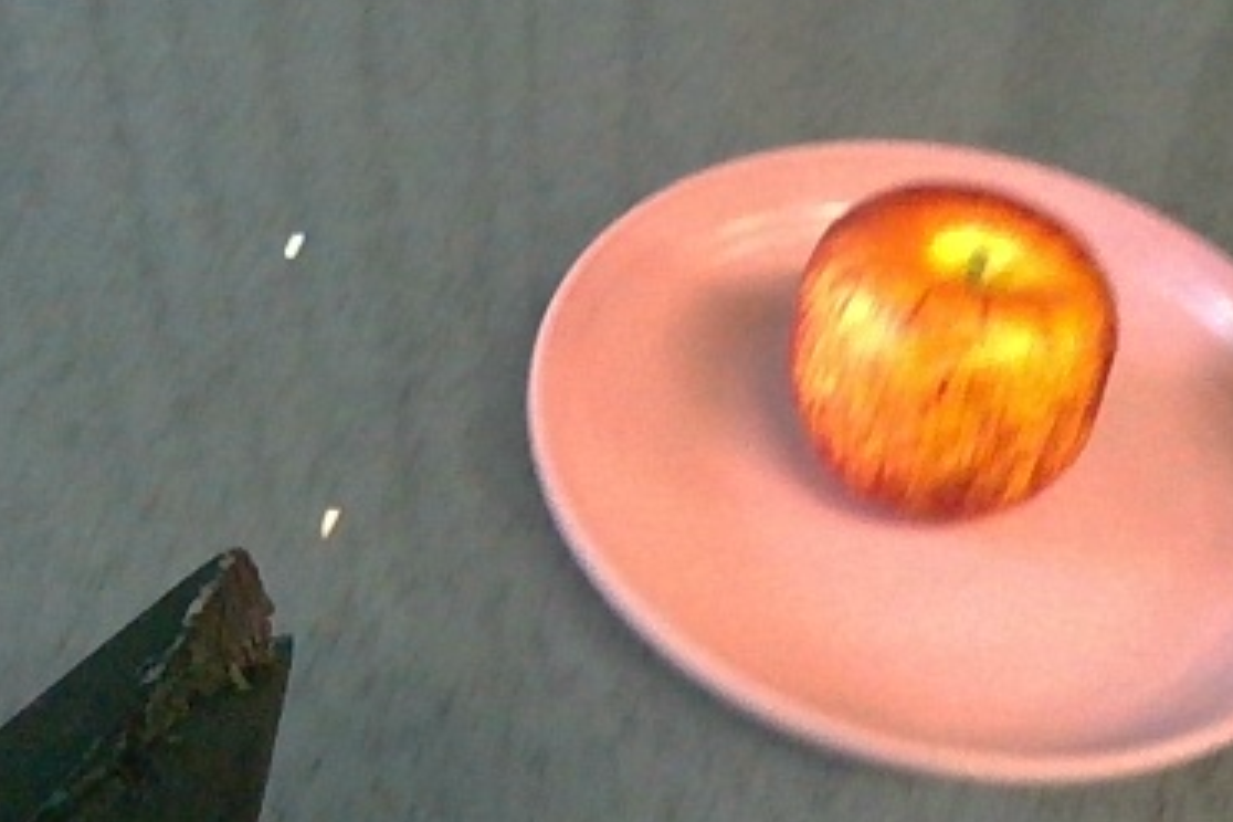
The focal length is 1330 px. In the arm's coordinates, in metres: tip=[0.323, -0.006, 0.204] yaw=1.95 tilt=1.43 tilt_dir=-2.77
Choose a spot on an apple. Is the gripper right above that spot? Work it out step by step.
Apple: pixel (952, 349)
Spot straight below the gripper: below the picture
Offset right in the picture ≈ 0.052 m
Offset up in the picture ≈ 0.133 m
Picture right, in the arm's axes = (cos(yaw), sin(yaw)) = (cos(1.95), sin(1.95)) = (-0.370, 0.929)
Picture up, in the arm's axes = (-sin(yaw), cos(yaw)) = (-0.929, -0.370)
Move = offset right * picture right + offset up * picture up = 0.052 * (-0.370, 0.929) + 0.133 * (-0.929, -0.370) = (-0.143, -0.001) m
New position = tip + move = (0.323, -0.006) + (-0.143, -0.001) = (0.180, -0.007) m
Distance to move = sqrt((-0.143)^2 + (-0.001)^2) = 0.143 m
Lined up (within 0.02 m)? 0.143 >= 0.02, so no
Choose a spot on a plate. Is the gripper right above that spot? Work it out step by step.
Plate: pixel (684, 472)
Spot straight below the gripper: below the picture
Offset right in the picture ≈ 0.003 m
Offset up in the picture ≈ 0.154 m
Picture right, in the arm's axes = (cos(yaw), sin(yaw)) = (cos(1.95), sin(1.95)) = (-0.370, 0.929)
Picture up, in the arm's axes = (-sin(yaw), cos(yaw)) = (-0.929, -0.370)
Move = offset right * picture right + offset up * picture up = 0.003 * (-0.370, 0.929) + 0.154 * (-0.929, -0.370) = (-0.144, -0.054) m
New position = tip + move = (0.323, -0.006) + (-0.144, -0.054) = (0.179, -0.060) m
Distance to move = sqrt((-0.144)^2 + (-0.054)^2) = 0.154 m
Lined up (within 0.02 m)? 0.154 >= 0.02, so no
